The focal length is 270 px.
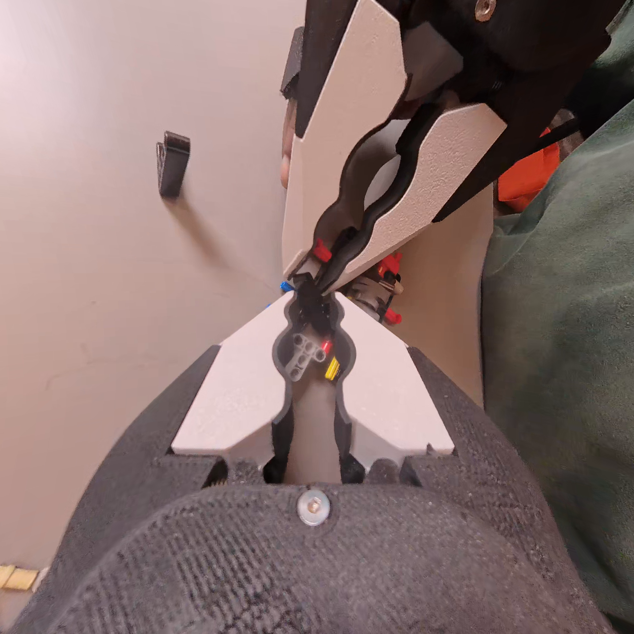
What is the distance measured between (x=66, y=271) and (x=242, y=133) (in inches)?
4.38

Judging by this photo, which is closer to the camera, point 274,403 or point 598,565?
point 274,403

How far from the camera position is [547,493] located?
0.737 ft

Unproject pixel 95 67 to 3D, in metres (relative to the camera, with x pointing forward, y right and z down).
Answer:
(0.118, -0.095, -0.107)

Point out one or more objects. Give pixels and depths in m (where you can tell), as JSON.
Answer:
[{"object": "grey T-shaped beam", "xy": [304, 357], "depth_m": 0.156}, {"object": "red pin", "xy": [327, 345]}, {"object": "yellow pin", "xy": [332, 368]}]

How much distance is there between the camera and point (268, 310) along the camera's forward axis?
0.11 metres

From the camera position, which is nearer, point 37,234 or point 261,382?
point 261,382

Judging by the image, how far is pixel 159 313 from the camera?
0.12m

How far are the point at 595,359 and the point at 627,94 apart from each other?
0.763 feet

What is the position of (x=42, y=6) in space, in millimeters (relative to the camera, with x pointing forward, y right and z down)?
(110, -110, -124)

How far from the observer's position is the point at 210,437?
65 millimetres

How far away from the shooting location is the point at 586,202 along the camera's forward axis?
21.9 cm

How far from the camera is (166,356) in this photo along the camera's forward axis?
0.408 feet

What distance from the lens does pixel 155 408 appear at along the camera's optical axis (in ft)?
0.24

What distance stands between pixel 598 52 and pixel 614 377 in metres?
0.19

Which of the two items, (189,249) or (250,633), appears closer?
(250,633)

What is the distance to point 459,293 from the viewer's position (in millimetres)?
262

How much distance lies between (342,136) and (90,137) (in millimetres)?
106
